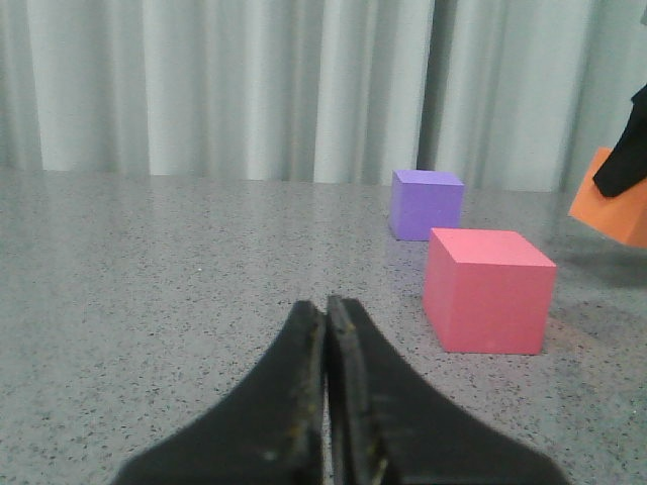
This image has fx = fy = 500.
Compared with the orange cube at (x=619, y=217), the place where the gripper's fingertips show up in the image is lower.
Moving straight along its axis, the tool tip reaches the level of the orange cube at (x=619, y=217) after 0.261 meters.
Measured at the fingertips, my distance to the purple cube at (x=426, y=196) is 0.379 meters.
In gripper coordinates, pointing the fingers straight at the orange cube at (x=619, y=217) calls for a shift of 0.230 meters right and 0.060 meters down.
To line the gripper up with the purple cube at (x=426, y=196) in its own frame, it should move 0.103 meters right and 0.072 meters down.
